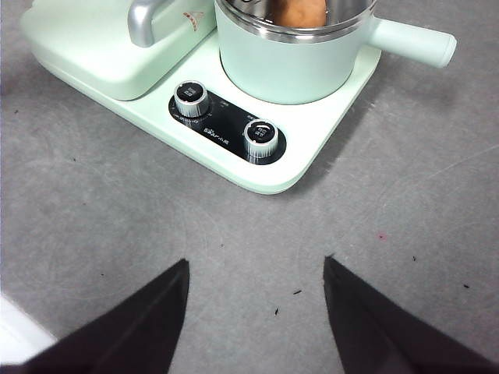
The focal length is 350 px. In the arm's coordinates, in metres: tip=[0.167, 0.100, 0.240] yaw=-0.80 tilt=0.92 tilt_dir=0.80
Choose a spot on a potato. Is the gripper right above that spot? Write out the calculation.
Potato: pixel (298, 12)
Spot straight below the gripper: (263, 350)
Gap right in the image ≈ 0.036 m
Gap up in the image ≈ 0.269 m
Image right, in the arm's axes = (cos(yaw), sin(yaw)) = (cos(-0.80), sin(-0.80)) = (0.697, -0.717)
Image up, in the arm's axes = (-sin(yaw), cos(yaw)) = (0.717, 0.697)
Move = gap right × image right + gap up × image up = 0.036 × (0.697, -0.717) + 0.269 × (0.717, 0.697) = (0.218, 0.162) m
New position = tip + move = (0.167, 0.100) + (0.218, 0.162) = (0.385, 0.262) m
Distance to move = √(0.218² + 0.162²) = 0.272 m
Lined up (within 0.02 m)? 0.272 ≥ 0.02, so no
